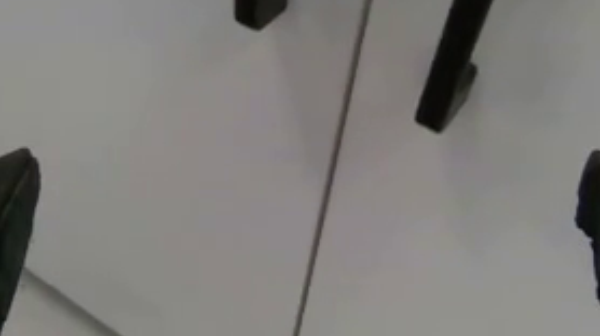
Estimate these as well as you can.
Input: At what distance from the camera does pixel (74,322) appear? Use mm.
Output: I'd say 790 mm.
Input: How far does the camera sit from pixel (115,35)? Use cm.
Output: I'd estimate 35.4 cm.
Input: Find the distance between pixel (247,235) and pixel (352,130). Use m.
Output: Best guess: 0.133 m.
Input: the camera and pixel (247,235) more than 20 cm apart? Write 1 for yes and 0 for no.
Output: 1
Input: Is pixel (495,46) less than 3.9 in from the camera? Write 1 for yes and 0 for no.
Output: 0
